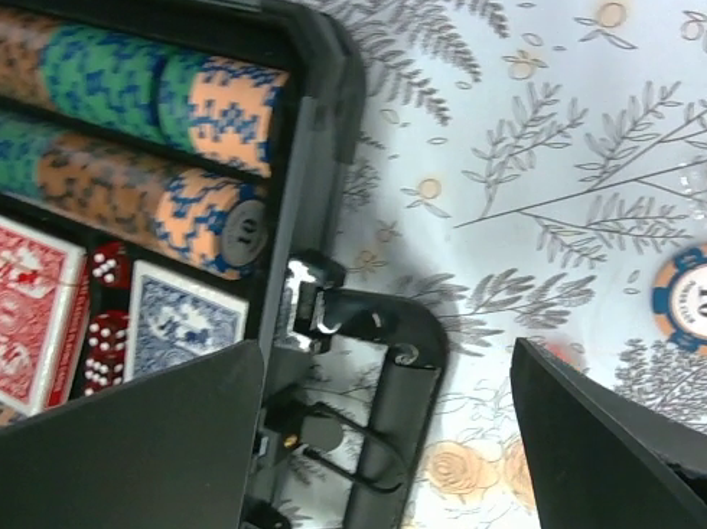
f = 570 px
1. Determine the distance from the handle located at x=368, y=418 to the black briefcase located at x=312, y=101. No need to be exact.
13 centimeters.
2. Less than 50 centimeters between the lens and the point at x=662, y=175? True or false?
True.
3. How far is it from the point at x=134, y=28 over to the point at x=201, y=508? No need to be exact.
20 centimeters.
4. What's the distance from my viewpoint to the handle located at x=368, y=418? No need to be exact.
24 centimeters.
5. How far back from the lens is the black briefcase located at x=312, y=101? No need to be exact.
19 centimeters.
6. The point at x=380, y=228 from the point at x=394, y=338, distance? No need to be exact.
5 centimeters.
